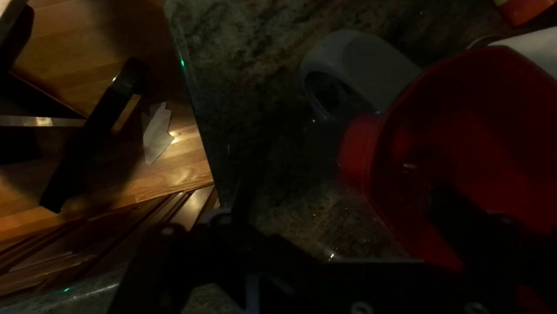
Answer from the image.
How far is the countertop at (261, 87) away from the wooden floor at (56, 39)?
About 1194 mm, straight-line.
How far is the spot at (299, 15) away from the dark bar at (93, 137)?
About 1017 mm, straight-line.
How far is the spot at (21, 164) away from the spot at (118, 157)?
About 343 mm, straight-line.
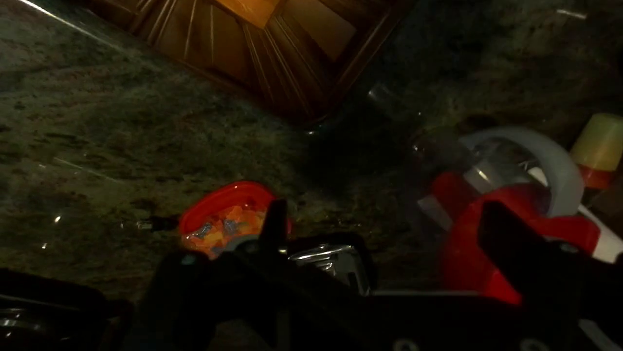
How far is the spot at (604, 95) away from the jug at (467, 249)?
About 435 mm, straight-line.
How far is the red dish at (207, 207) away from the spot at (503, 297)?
About 404 mm, straight-line.
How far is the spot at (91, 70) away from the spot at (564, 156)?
About 524 mm, straight-line.
